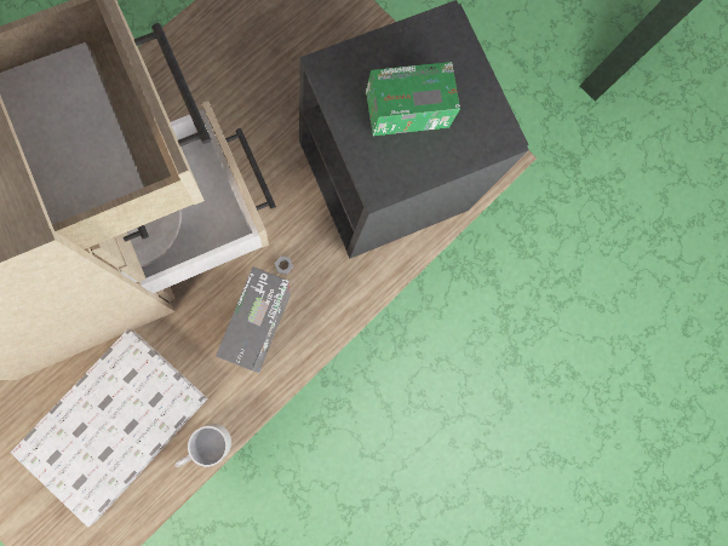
(1) Find the real distance, not the image one, between the box at <254, 320> and the mug at <207, 446>.
Solution: about 31 cm
(2) How far would I have to move to get from the surface at <166, 294> to the surface at <373, 247> in a straight line?
Solution: about 41 cm
(3) I'm trying to tell which is farther from the camera, the surface at <53, 128> or the box at <254, 320>.
Solution: the box at <254, 320>
